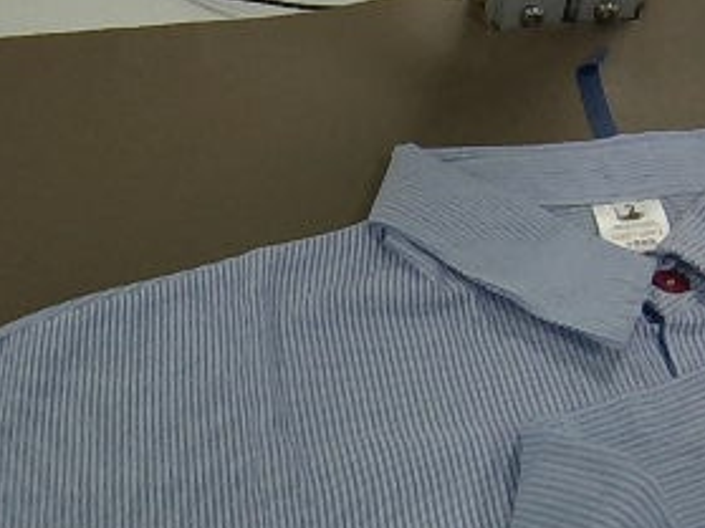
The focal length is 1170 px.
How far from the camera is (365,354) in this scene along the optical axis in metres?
0.398

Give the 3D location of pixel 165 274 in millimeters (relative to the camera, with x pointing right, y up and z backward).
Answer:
(-68, -4, -423)

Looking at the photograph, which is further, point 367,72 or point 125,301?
point 367,72

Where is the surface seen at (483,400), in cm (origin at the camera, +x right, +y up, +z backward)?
(4.3, -4.5, -38.7)

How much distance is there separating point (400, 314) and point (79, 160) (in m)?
0.149

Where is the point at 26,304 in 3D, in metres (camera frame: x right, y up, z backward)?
(-0.117, -0.014, -0.412)

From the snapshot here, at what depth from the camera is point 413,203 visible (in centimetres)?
44.3

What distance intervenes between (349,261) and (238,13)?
33.8 centimetres

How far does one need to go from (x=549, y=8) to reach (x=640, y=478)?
0.232 m

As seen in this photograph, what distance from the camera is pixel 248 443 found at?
14.59 inches

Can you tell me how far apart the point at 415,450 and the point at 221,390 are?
68 millimetres

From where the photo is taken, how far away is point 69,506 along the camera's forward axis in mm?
351

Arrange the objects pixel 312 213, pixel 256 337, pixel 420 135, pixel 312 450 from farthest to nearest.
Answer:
1. pixel 420 135
2. pixel 312 213
3. pixel 256 337
4. pixel 312 450

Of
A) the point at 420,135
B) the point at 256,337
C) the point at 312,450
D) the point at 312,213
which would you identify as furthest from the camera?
the point at 420,135

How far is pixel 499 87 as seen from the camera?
0.502 meters

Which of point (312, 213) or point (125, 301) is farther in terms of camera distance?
point (312, 213)

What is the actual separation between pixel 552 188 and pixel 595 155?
0.086 feet

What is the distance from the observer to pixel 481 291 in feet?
1.379

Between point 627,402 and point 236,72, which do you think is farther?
point 236,72

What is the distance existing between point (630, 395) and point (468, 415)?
0.054 meters

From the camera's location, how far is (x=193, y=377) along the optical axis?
38.9 cm

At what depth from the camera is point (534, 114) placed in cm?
49.0

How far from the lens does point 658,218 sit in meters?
0.448
